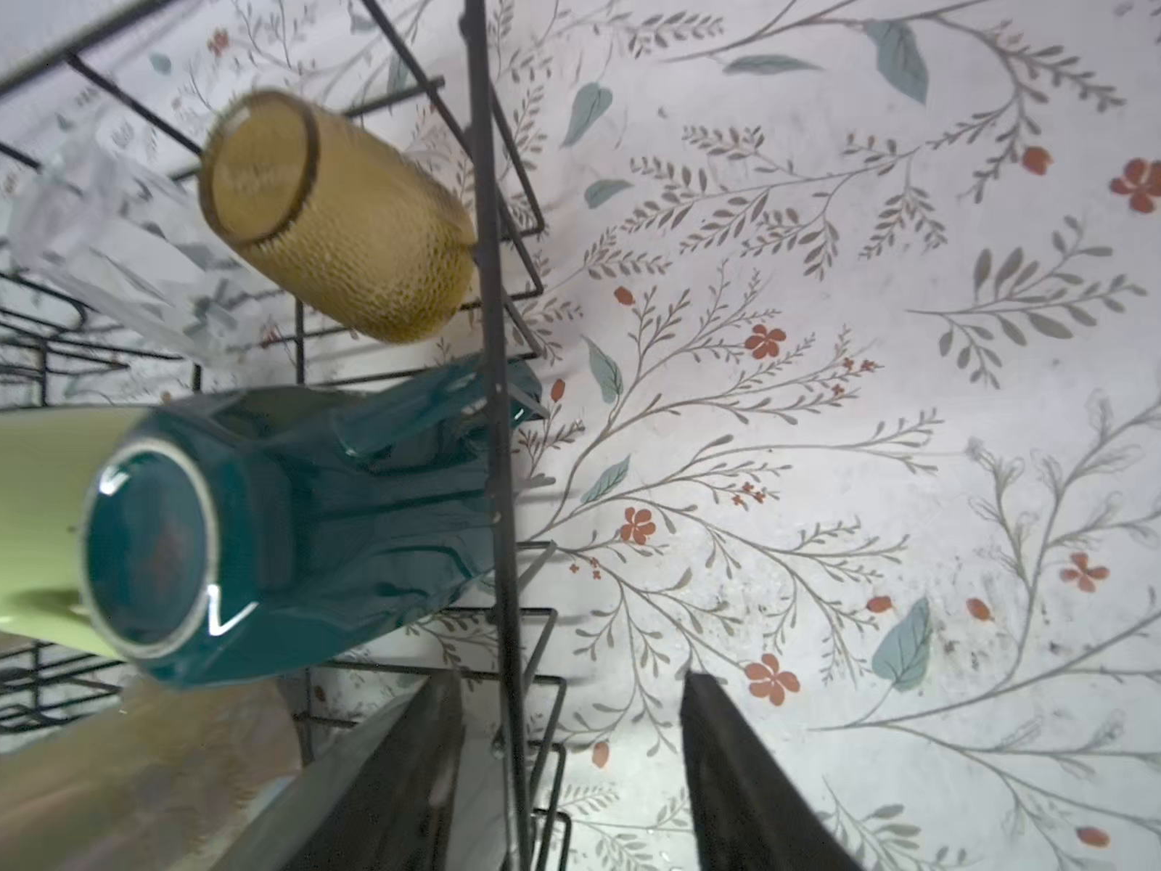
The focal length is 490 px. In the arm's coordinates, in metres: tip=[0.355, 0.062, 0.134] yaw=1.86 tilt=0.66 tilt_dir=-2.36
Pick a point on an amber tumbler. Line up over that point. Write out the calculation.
Amber tumbler: at (347, 225)
Spot straight below the gripper: (665, 578)
Gap right in the image ~ -0.089 m
Gap up in the image ~ 0.119 m
Image right, in the arm's axes = (cos(yaw), sin(yaw)) = (cos(1.86), sin(1.86)) = (-0.285, 0.958)
Image up, in the arm's axes = (-sin(yaw), cos(yaw)) = (-0.958, -0.285)
Move = gap right * image right + gap up * image up = -0.089 * (-0.285, 0.958) + 0.119 * (-0.958, -0.285) = (-0.089, -0.119) m
Target = tip + move = (0.355, 0.062) + (-0.089, -0.119) = (0.266, -0.057) m
Length of the move = sqrt((-0.089)**2 + (-0.119)**2) = 0.149 m
Lined up before the move (within 0.02 m)? 0.149 >= 0.02, so no
